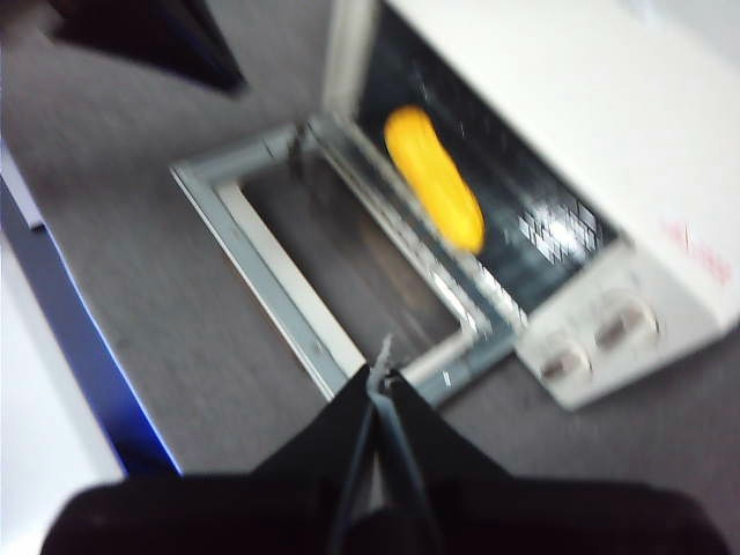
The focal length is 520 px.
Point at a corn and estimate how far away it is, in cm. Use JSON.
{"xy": [436, 178], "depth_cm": 41.4}
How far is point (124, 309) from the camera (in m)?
0.426
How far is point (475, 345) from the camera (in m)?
0.442
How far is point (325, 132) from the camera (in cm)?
55.9
